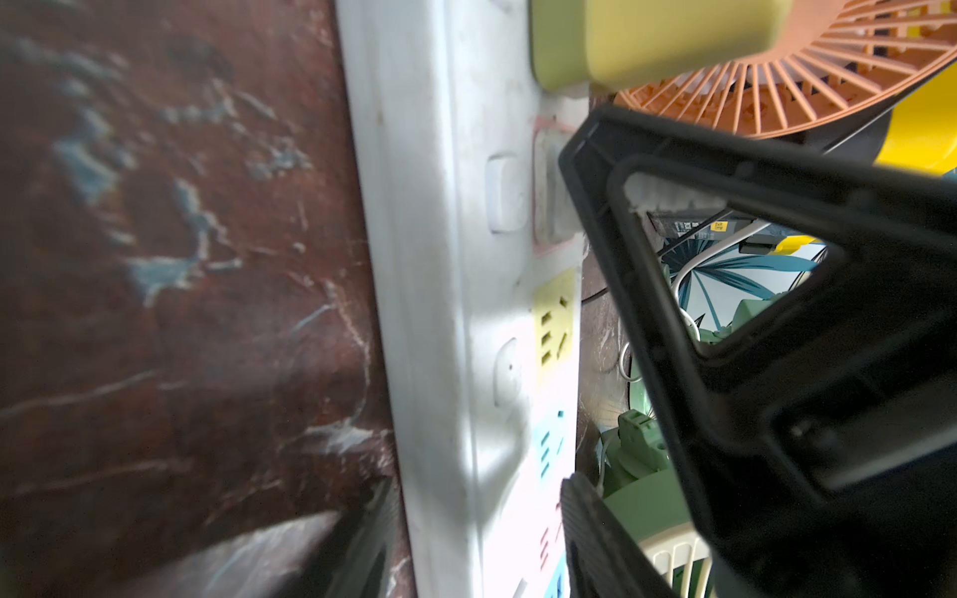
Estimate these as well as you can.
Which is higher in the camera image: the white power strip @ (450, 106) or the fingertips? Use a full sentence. In the camera image, the white power strip @ (450, 106) appears higher than the fingertips.
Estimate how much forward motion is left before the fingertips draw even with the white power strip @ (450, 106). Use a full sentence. Measured along the approach axis, the fingertips are short of the white power strip @ (450, 106) by 6 millimeters.
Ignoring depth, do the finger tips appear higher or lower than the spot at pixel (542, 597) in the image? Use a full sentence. The finger tips are higher in the image.
